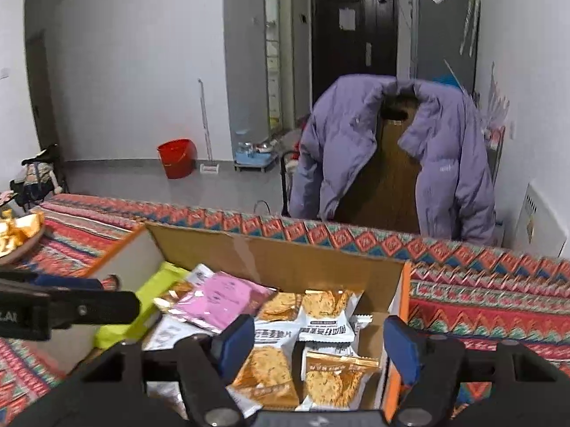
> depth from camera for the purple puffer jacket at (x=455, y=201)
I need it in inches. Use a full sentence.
The purple puffer jacket at (x=455, y=201) is at a depth of 38 in.
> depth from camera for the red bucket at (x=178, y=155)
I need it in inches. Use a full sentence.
The red bucket at (x=178, y=155) is at a depth of 102 in.
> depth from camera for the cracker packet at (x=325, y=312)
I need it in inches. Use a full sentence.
The cracker packet at (x=325, y=312) is at a depth of 12 in.
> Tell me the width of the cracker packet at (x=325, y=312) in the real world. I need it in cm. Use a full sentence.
Side to side, the width of the cracker packet at (x=325, y=312) is about 5 cm.
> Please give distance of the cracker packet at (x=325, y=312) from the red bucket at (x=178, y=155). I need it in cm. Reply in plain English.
Straight-line distance, the cracker packet at (x=325, y=312) to the red bucket at (x=178, y=155): 274 cm.
